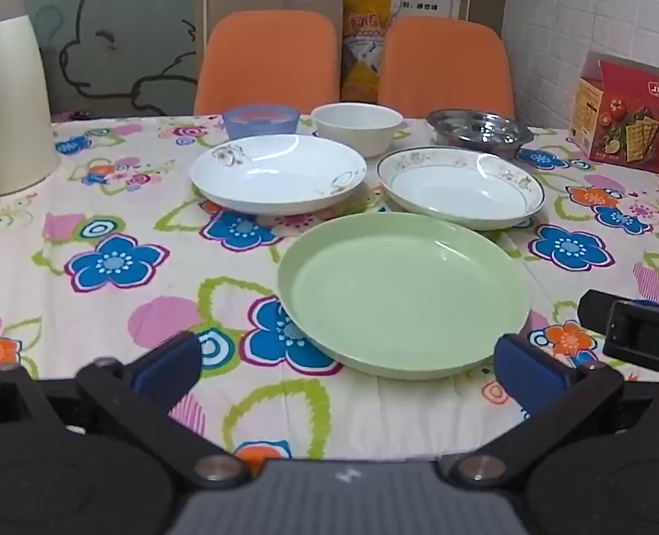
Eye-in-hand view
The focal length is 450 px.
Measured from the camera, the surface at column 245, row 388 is 25.3 cm away.
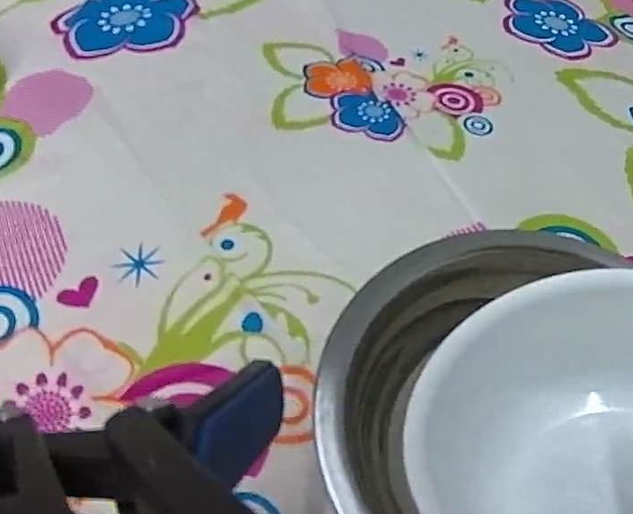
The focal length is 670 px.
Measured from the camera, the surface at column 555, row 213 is 29.8 cm away.
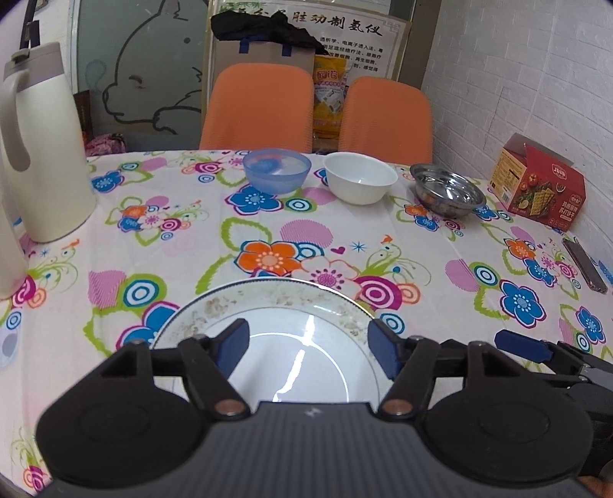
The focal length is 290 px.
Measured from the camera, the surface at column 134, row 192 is 36.6 cm away.
